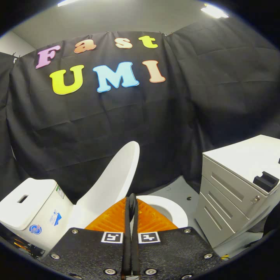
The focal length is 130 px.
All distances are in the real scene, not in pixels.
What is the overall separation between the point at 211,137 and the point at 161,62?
984mm

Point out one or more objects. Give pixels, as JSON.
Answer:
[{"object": "tank", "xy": [27, 205]}, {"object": "white drawer cabinet", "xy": [239, 190]}, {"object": "seat ring", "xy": [167, 208]}]

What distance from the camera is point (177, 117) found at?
3.885 ft

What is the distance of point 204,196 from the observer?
53.3cm

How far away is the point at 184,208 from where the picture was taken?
81.5 centimetres

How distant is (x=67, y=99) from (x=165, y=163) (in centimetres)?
110.4

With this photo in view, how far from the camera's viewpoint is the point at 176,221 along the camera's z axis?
324mm

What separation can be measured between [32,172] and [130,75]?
1.335 meters

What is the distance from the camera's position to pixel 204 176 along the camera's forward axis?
0.540m

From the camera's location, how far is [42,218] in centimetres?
23.0

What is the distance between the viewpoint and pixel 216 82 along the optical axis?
0.823 metres

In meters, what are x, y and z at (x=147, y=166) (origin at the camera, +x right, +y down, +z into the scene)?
(0.066, 0.267, 1.128)

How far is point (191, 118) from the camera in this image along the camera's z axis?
45.24 inches

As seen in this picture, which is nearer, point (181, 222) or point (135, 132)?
point (181, 222)

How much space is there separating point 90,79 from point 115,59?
34.9cm

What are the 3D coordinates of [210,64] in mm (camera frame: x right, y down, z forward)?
(640, -787, 810)

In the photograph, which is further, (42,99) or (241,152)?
(42,99)

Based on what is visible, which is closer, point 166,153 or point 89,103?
point 89,103
